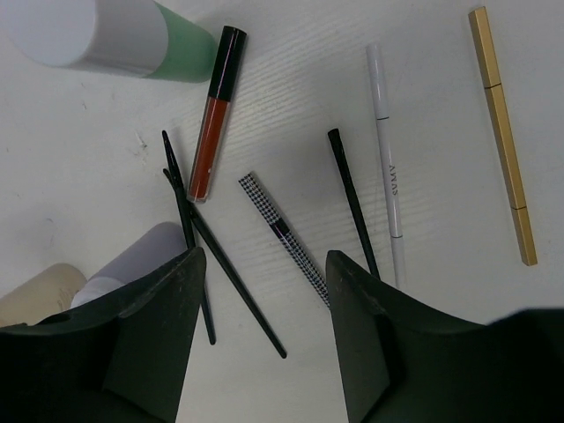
Prompt: Depth to the spot at 169,394, please.
Options: 10.3 cm | 18.5 cm
Response: 10.3 cm

Prompt: Depth to the spot at 530,201, please.
Options: 13.6 cm | 30.4 cm | 20.3 cm | 9.1 cm
Response: 20.3 cm

Prompt: Depth to the spot at 345,85, please.
Options: 38.4 cm | 19.5 cm
Response: 19.5 cm

Prompt: Depth to the spot at 356,73, please.
Options: 19.2 cm | 26.9 cm
Response: 19.2 cm

Prompt: Depth to the spot at 368,342, please.
Options: 17.2 cm | 8.2 cm
Response: 8.2 cm

Prompt: Depth to the spot at 173,388, please.
Options: 10.7 cm | 7.1 cm | 16.1 cm | 24.2 cm
Response: 10.7 cm

Prompt: Tell me how far it is between the spot at 173,388 and the spot at 356,73.
Options: 2.3 cm | 8.9 cm | 17.6 cm | 4.5 cm
Response: 17.6 cm

